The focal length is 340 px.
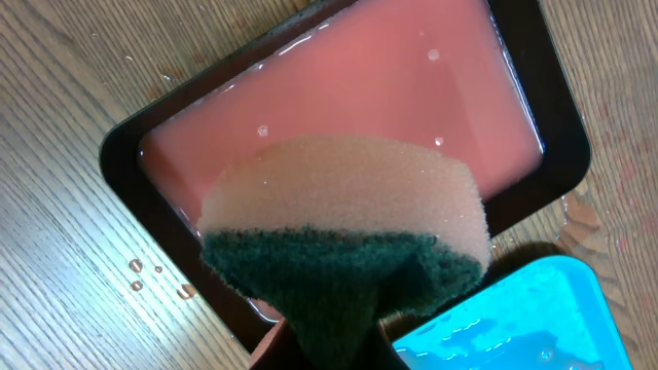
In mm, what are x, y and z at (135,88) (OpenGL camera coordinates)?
(-128, 64, -217)

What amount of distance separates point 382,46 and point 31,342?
33.5 centimetres

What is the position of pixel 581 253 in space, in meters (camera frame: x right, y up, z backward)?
(0.221, -0.059, -0.291)

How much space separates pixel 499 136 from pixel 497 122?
0.010 m

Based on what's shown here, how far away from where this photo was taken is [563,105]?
0.218 meters

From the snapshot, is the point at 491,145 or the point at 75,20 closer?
the point at 75,20

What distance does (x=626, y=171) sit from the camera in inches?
10.93

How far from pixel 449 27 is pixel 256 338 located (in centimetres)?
25.8

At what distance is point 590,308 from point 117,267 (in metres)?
0.392

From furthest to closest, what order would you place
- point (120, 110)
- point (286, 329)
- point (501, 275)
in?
point (501, 275), point (120, 110), point (286, 329)

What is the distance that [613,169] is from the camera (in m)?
0.276

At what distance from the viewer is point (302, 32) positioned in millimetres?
213

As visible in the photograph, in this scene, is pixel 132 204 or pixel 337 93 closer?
pixel 132 204

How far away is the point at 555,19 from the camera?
9.50 inches

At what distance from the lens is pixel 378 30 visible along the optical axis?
222 mm

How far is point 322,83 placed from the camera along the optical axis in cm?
22.5

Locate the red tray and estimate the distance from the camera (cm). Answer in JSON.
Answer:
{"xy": [339, 113], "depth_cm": 23.1}

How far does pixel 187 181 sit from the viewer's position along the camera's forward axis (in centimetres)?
22.8

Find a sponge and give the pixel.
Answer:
(344, 231)
